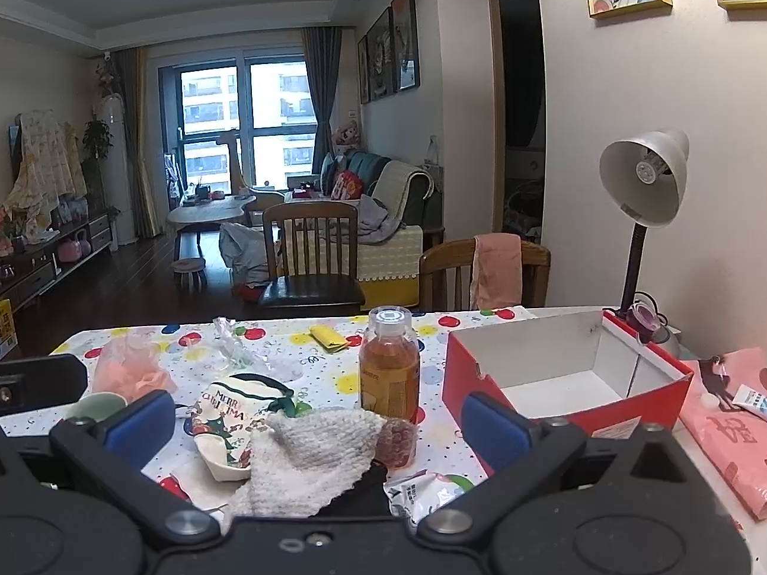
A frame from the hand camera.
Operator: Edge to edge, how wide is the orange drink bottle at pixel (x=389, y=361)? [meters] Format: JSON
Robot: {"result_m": 0.061}
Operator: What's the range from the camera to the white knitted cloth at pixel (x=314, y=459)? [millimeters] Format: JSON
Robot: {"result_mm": 427}
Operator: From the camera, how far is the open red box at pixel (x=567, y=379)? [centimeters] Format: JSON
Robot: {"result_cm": 60.0}
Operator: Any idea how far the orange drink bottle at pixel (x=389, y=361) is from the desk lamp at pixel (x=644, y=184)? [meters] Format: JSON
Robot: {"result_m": 0.465}
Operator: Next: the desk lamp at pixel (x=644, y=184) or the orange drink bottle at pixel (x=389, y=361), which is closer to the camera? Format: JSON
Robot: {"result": "orange drink bottle"}
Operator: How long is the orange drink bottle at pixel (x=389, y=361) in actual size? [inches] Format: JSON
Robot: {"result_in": 4.5}
